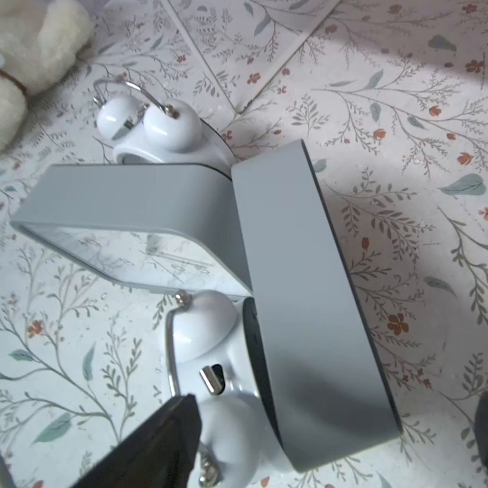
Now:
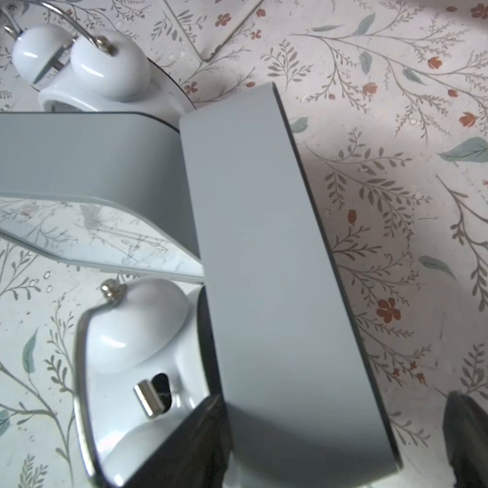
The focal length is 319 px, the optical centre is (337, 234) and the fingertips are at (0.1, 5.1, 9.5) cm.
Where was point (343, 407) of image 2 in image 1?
[359, 390]
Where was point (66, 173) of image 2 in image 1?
[144, 211]
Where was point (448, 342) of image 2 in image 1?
[450, 351]
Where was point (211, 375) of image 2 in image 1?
[257, 363]
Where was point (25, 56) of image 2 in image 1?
[107, 120]
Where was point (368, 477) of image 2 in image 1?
[379, 440]
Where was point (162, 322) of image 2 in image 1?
[218, 325]
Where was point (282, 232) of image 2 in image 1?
[310, 254]
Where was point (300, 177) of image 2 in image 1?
[322, 210]
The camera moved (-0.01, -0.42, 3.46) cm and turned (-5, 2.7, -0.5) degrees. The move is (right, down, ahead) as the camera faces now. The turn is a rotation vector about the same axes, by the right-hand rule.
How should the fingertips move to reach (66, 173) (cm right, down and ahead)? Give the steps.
In image 1: (144, 211)
Lens distortion: small
With the camera's turn undone = (144, 211) rotated by (5, -2.7, 0.5) degrees = (121, 180)
Shift in x = 121 - 66 = 55 px
Pixels from centre = 121 - 337 = -216 px
Depth = (focal length * move right - pixels from centre * move ahead) / shift = (319 * (-0.01) - (-216) * 3.46) / 55 = (-3.19 - (-747.36)) / 55 = 744.17 / 55 = 13.5 cm
Right of the camera ~ -11.5 cm
Down from the camera ~ -2.4 cm
From the fingertips = (right, down, depth) - fingertips = (-11.5, -2.4, 13.5) - (0.1, 5.1, 9.5) = (-11.6, -7.5, 4.0) cm
Between the fingers? no
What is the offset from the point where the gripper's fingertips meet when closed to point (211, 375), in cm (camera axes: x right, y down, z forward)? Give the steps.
In image 1: (257, 363)
Lens distortion: small
With the camera's turn undone = (257, 363) rotated by (5, -2.7, 0.5) degrees = (243, 332)
Shift in y = 332 - 375 = -43 px
Pixels from centre = 332 - 234 = 98 px
Depth = (focal length * move down - pixels from centre * move ahead) / shift = (319 * (-0.42) - 98 * 3.46) / (-43) = (-133.98 - 339.08) / (-43) = -473.06 / (-43) = 11.0 cm
Right of the camera ~ -4.4 cm
Down from the camera ~ 4.6 cm
From the fingertips = (right, down, depth) - fingertips = (-4.4, 4.6, 11.0) - (0.1, 5.1, 9.5) = (-4.5, -0.5, 1.5) cm
Between the fingers? no
